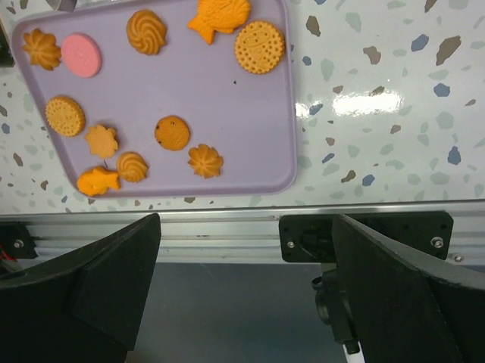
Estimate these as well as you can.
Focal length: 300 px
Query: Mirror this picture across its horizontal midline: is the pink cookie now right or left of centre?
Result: left
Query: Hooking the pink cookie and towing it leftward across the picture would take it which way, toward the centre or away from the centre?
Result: away from the centre
